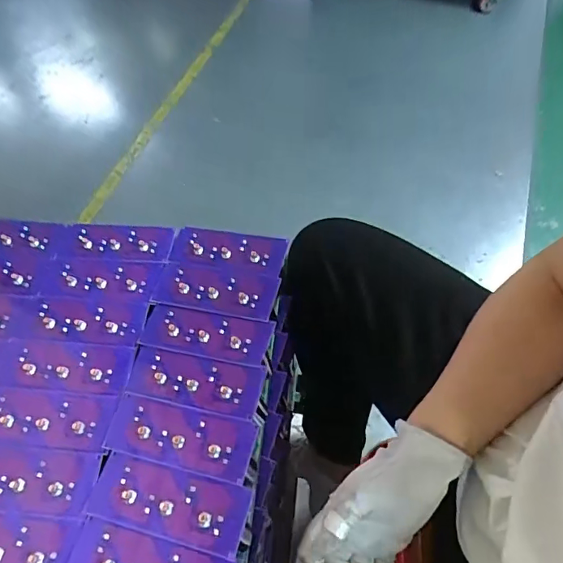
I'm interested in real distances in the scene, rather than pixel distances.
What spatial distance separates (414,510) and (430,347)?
10.01 inches

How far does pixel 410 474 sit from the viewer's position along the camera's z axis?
0.37 meters

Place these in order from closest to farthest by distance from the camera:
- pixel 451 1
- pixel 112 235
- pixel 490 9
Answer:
1. pixel 112 235
2. pixel 451 1
3. pixel 490 9

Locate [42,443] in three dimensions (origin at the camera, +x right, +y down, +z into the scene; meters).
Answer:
(-0.223, 0.151, 0.444)

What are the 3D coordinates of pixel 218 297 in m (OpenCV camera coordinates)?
(-0.068, 0.017, 0.514)

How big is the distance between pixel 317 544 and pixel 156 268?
0.33m

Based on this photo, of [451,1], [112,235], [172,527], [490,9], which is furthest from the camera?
[490,9]

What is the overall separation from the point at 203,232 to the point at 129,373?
0.19 m

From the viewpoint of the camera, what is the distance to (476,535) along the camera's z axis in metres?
0.36

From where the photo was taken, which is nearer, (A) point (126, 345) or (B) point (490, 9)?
(A) point (126, 345)

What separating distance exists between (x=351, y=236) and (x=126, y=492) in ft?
1.27

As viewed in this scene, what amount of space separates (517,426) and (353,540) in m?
0.16

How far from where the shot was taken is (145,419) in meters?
0.45

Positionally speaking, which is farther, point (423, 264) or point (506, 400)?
point (423, 264)

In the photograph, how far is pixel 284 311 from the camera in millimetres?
593

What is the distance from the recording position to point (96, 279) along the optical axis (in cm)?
54.4

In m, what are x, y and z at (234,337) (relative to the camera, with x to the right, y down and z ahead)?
(-0.047, 0.056, 0.476)

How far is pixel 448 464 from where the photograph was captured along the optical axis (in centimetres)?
37.1

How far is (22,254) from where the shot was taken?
0.57 metres

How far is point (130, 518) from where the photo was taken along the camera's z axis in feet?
1.31

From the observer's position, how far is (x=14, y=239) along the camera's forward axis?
1.928ft

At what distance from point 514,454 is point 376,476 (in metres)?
0.11

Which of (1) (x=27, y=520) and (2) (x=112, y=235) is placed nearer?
(1) (x=27, y=520)
